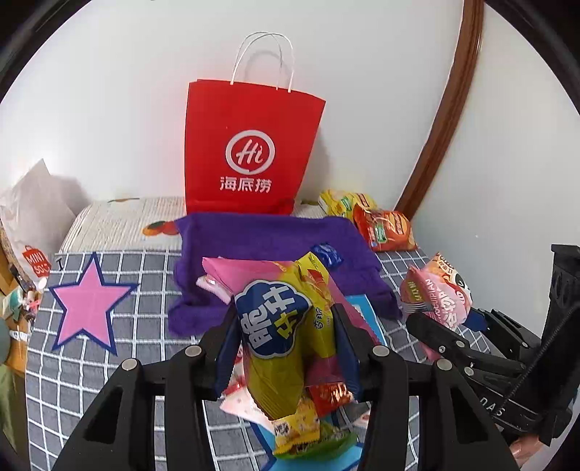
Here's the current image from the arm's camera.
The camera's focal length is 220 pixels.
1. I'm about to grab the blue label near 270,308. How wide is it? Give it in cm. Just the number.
3.0
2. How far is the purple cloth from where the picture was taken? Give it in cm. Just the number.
37.9
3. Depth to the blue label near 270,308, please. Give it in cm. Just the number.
9.7
